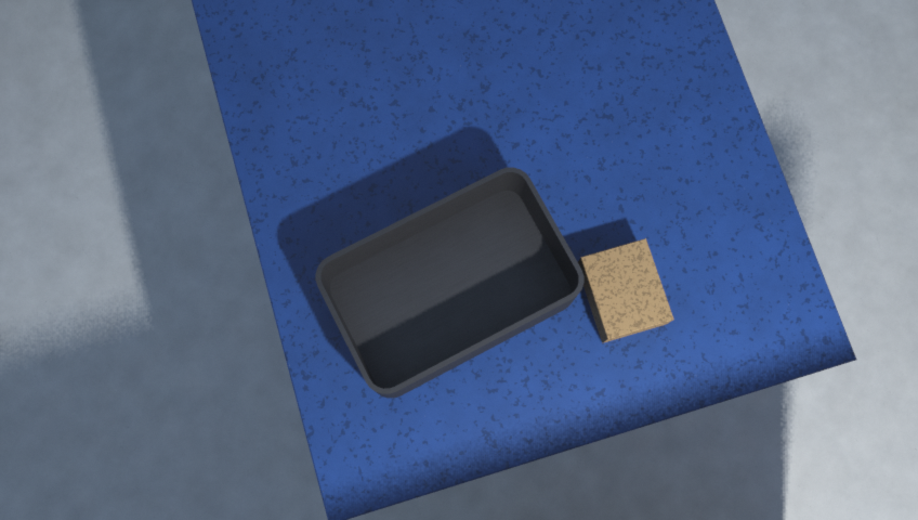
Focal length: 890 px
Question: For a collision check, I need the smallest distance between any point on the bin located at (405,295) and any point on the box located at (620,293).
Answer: 12 mm.

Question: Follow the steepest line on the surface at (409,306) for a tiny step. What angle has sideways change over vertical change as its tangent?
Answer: 90 degrees.

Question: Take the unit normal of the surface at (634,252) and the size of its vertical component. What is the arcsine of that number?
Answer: 90 degrees.

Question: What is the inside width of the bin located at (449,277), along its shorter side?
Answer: 171 mm.

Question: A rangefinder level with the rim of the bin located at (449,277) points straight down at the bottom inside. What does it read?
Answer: 79 mm.

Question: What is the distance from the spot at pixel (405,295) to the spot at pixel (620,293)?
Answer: 274 mm.

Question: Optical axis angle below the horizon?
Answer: 78 degrees.

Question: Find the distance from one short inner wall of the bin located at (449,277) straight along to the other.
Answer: 279 mm.

